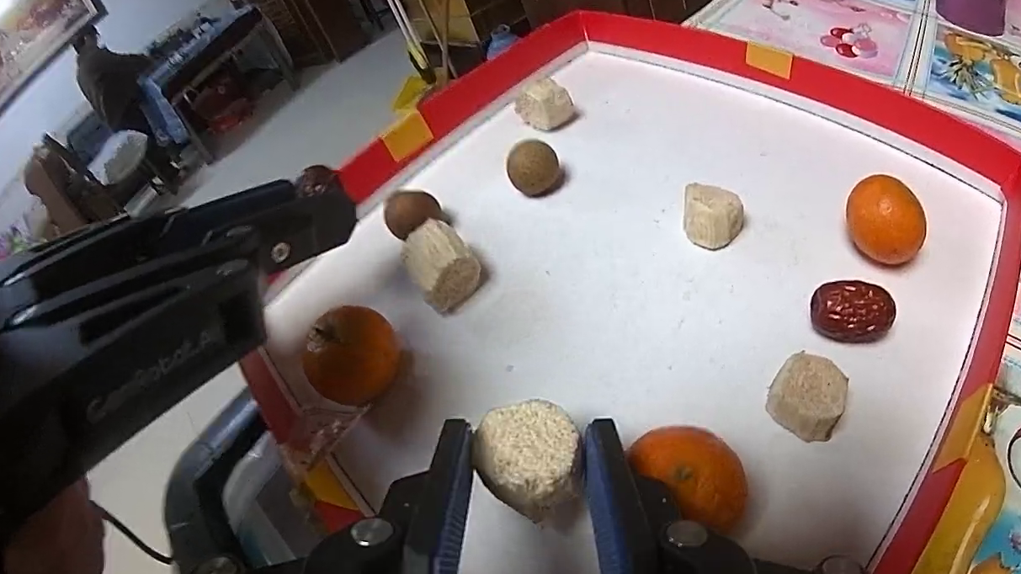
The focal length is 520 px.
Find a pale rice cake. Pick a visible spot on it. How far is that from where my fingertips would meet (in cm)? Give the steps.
Where the fingertips would meet: at (529, 450), depth ≈ 12.9 cm
Pale rice cake: at (528, 458), depth ≈ 11.5 cm
Forward = object depth - fingertip depth = 11.5 - 12.9 = -1.4 cm
Right of the fingertips ≈ 0.0 cm
Down from the fingertips ≈ -0.2 cm
Distance = sqrt(forward^2 + right^2 + down^2) = sqrt((-1.4)^2 + 0.0^2 + (-0.2)^2) = 1.4 cm
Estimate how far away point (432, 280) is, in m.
0.178
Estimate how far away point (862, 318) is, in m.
0.130
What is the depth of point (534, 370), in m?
0.168
